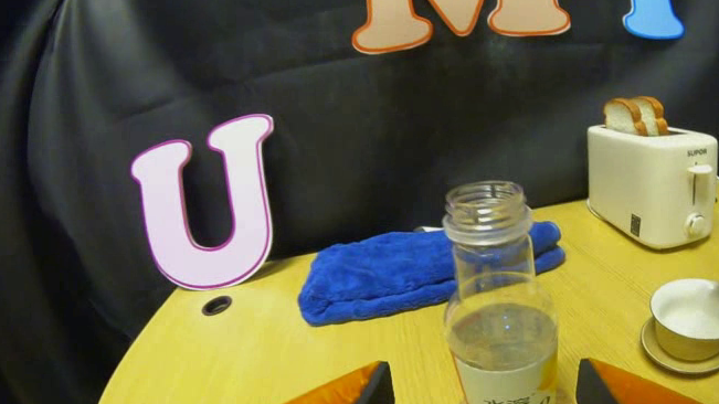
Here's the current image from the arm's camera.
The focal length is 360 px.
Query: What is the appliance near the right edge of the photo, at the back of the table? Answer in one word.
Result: Toaster
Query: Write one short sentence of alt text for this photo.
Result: A robot gripper's view of a clear open bottle and other household items on a yellow wooden table in front of a black cloth.
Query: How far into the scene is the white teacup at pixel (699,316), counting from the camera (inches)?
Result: 6.4 inches.
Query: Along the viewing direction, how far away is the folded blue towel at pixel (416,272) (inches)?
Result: 15.9 inches.
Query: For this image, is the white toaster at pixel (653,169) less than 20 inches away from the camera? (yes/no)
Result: Yes.
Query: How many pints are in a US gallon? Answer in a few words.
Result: Eight pints
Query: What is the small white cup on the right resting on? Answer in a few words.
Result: A saucer
